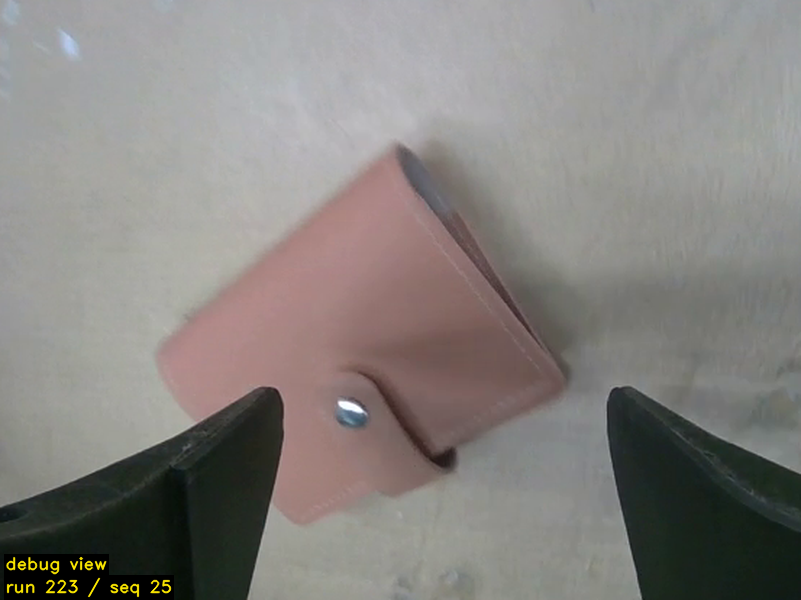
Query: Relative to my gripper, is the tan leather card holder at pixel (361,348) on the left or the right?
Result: Left.
